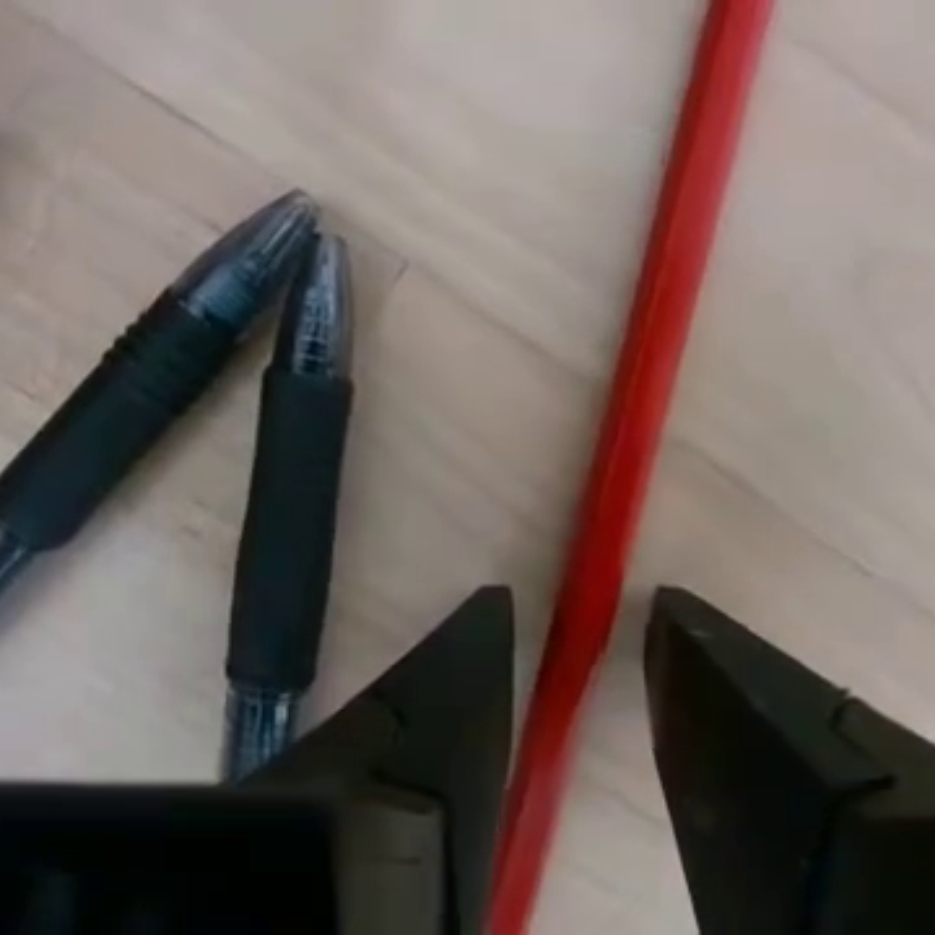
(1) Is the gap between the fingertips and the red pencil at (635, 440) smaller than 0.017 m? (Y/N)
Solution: N
